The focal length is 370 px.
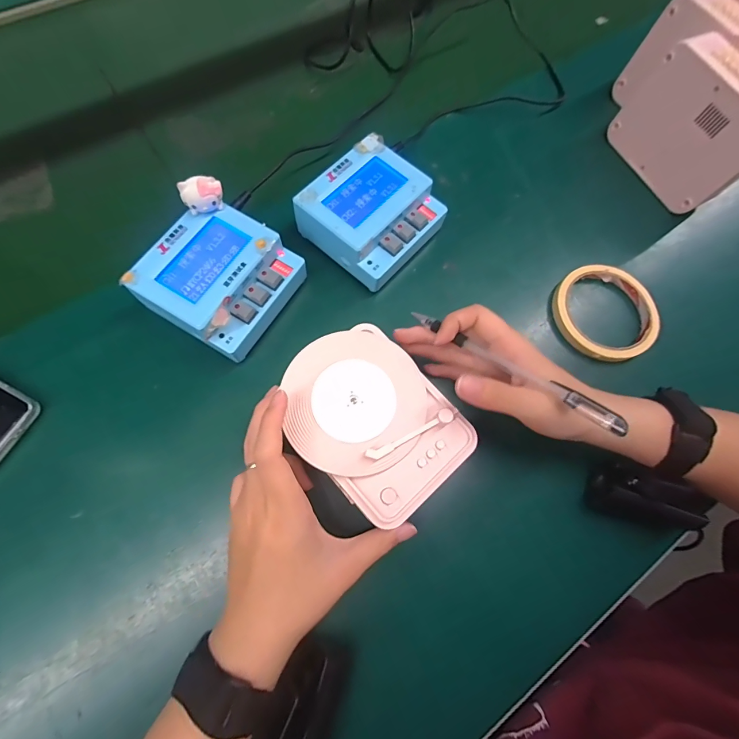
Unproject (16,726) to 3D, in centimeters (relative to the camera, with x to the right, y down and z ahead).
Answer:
(-21.8, 22.0, 23.0)

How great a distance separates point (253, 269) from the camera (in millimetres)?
292

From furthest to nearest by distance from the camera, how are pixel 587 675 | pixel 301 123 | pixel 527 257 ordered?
pixel 301 123 → pixel 527 257 → pixel 587 675

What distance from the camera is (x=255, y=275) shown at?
29.7 centimetres

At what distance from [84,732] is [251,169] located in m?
0.459

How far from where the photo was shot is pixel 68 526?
0.265 metres

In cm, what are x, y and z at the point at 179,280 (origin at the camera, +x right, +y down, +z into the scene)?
(-14.6, -6.8, 28.6)

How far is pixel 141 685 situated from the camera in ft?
0.789

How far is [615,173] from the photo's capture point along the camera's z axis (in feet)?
1.332

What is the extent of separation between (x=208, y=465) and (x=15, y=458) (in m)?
0.139

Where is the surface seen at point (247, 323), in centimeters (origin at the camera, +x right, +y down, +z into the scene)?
(-9.6, -3.6, 29.2)

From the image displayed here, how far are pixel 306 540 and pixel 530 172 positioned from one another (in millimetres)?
409

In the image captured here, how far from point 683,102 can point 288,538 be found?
0.499 metres

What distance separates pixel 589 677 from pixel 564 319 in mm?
264

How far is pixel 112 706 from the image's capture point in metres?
0.236

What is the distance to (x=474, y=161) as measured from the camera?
39.1 cm

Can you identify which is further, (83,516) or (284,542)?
(83,516)

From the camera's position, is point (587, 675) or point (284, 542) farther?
point (587, 675)

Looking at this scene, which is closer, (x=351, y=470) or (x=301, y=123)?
(x=351, y=470)

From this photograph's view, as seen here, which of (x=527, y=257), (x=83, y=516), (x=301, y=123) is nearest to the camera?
(x=83, y=516)

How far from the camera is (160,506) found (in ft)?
0.914

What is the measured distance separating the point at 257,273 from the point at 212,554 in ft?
0.697

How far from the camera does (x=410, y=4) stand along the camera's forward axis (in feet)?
1.444
